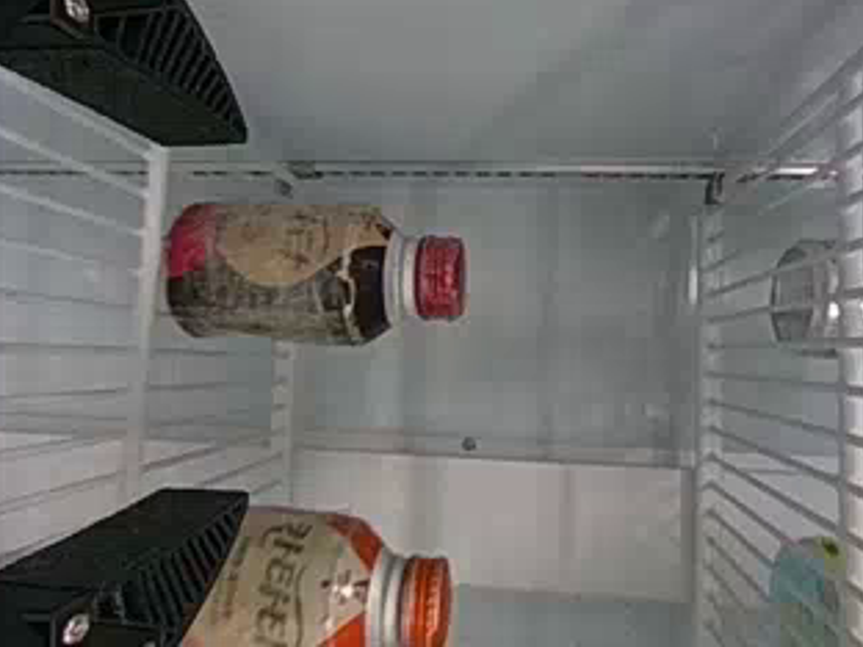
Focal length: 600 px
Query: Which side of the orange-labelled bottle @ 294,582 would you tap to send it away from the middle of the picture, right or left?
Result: Right
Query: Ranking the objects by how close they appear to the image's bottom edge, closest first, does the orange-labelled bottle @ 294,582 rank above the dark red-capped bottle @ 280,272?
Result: Yes
